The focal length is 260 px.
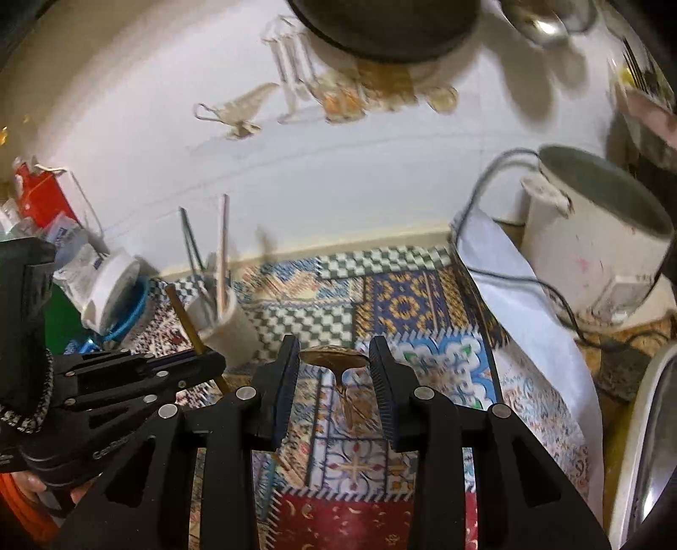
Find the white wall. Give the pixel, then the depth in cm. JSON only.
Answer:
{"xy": [380, 169], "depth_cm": 34.8}

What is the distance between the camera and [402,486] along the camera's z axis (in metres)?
0.194

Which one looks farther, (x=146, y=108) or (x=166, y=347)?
(x=166, y=347)

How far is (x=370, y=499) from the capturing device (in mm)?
192

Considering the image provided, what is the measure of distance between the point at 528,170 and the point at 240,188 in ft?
1.546

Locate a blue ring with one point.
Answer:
(137, 314)

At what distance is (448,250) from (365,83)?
0.910 feet

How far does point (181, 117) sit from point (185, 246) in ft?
0.836

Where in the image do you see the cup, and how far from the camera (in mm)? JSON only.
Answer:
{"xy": [230, 325], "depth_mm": 300}

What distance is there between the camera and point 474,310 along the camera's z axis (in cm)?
32.6

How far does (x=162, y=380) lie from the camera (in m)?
0.106

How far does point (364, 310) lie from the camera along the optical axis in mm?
371

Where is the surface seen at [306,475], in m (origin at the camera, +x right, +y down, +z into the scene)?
(-0.027, 0.211, 0.224)

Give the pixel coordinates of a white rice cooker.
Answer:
(593,245)

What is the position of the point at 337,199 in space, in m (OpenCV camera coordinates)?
(0.010, -0.123, 0.388)

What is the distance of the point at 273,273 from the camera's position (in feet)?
1.483

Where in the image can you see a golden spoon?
(334, 357)

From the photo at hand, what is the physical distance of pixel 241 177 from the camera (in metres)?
0.363

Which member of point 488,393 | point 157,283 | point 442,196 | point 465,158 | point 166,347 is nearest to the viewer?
point 488,393

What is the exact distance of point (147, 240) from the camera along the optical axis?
1.482ft

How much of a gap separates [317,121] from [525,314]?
1.258ft

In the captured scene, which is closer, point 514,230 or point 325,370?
point 325,370
